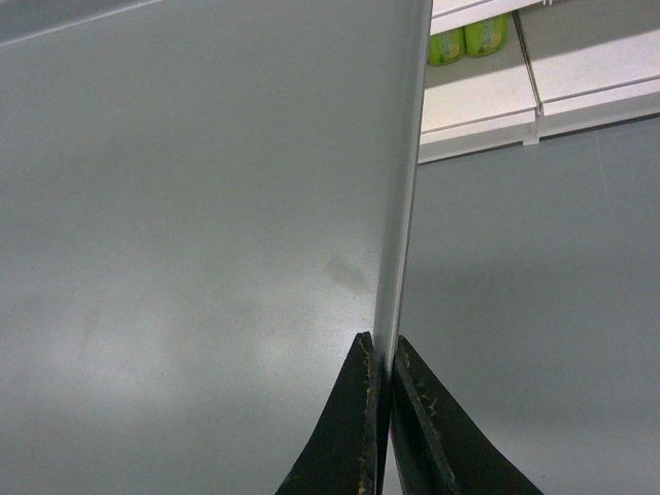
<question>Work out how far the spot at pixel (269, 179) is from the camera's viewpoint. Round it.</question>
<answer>Its depth is about 13 centimeters.</answer>
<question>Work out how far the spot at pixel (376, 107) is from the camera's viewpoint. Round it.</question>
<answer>Its depth is about 13 centimeters.</answer>
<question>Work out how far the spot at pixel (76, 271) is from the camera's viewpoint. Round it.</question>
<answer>Its depth is about 15 centimeters.</answer>
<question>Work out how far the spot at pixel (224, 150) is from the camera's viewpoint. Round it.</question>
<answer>Its depth is about 14 centimeters.</answer>
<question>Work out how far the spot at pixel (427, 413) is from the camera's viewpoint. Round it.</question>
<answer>Its depth is about 7 centimeters.</answer>
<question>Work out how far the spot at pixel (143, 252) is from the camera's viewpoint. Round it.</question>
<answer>Its depth is about 14 centimeters.</answer>
